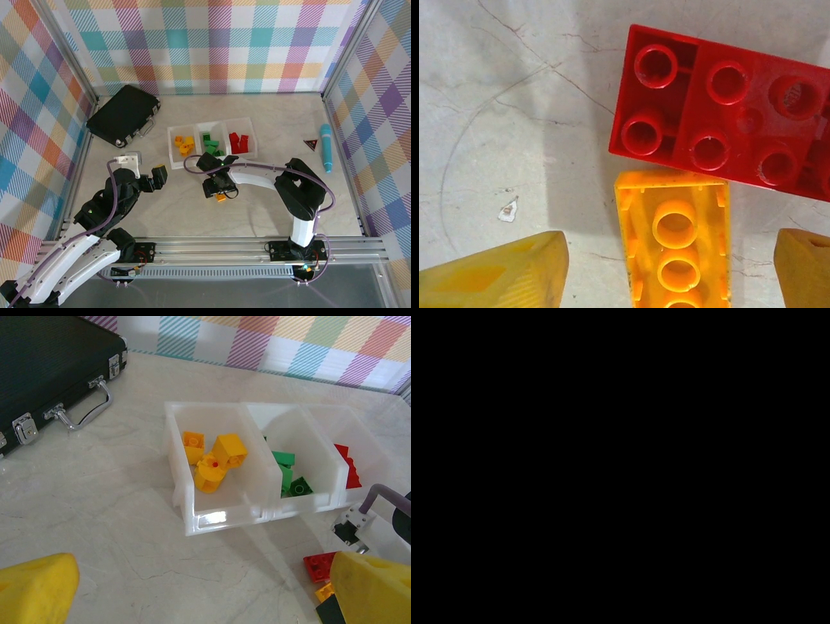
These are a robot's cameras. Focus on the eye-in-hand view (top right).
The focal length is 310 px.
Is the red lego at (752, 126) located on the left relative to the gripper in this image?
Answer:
no
